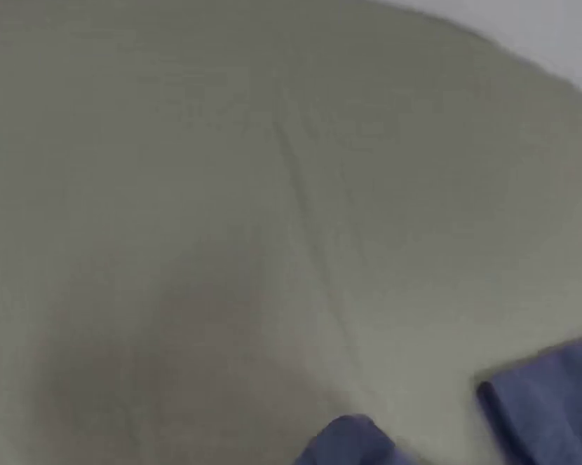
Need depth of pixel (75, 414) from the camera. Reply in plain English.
Measured from the camera, pixel (75, 414) is 140 millimeters away.

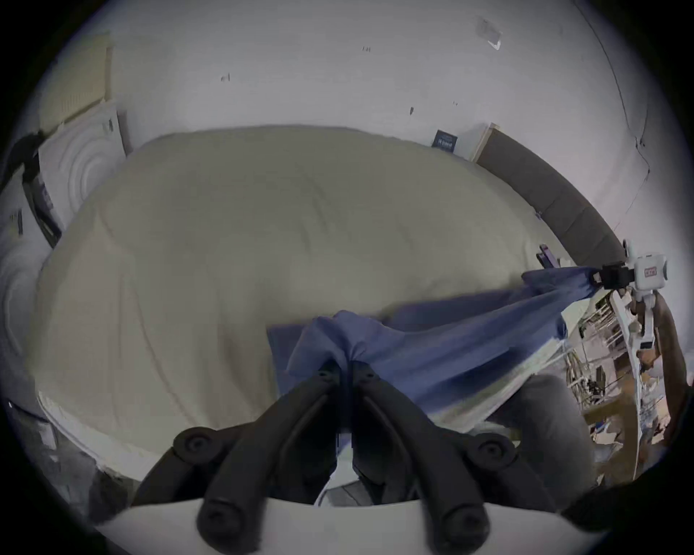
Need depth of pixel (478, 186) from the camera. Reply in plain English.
Measured from the camera, pixel (478, 186) is 724 millimeters away.

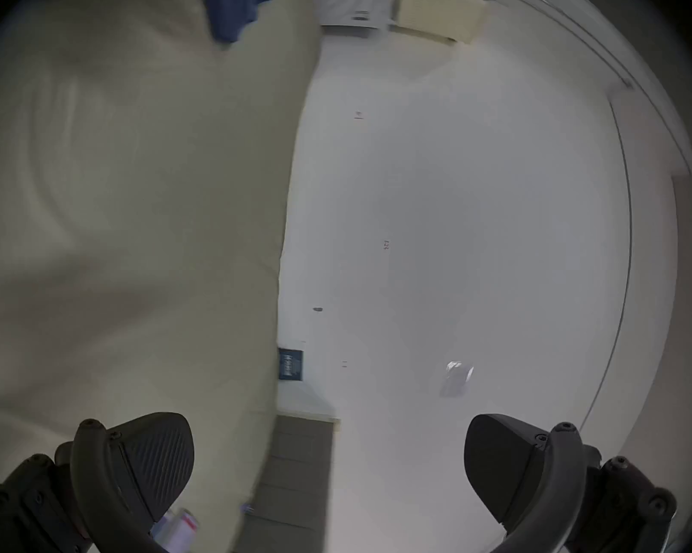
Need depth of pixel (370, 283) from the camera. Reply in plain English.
Measured from the camera, pixel (370, 283) is 1127 millimeters away.

